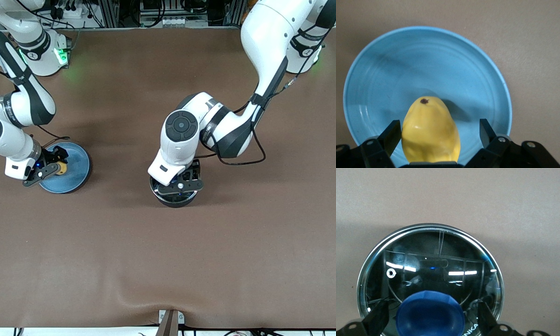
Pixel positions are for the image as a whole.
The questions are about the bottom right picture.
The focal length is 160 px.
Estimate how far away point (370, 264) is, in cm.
17.9
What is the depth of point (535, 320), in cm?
29.0
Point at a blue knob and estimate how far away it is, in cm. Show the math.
Location: (428, 317)
Edges: (395, 319), (464, 319)
Size in pixels = 464 - 395 = 69 px
Physical size ~ 6.0 cm
Depth = focal length * physical size / size in pixels = 160 * 6.0 / 69 = 13.9 cm
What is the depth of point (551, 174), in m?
0.248
